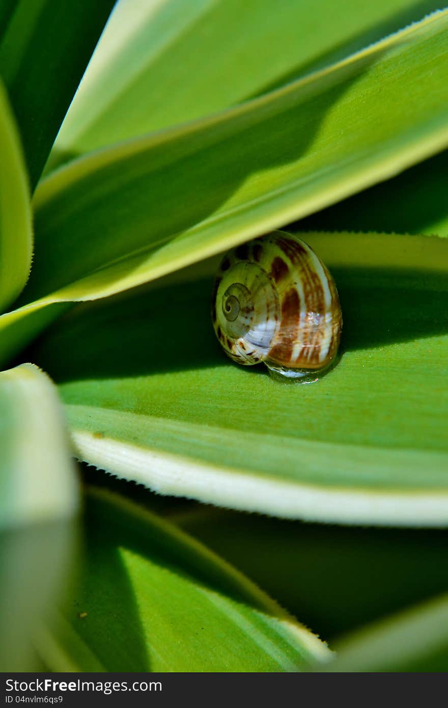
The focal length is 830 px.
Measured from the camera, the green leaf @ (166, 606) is 10.6 centimetres away.
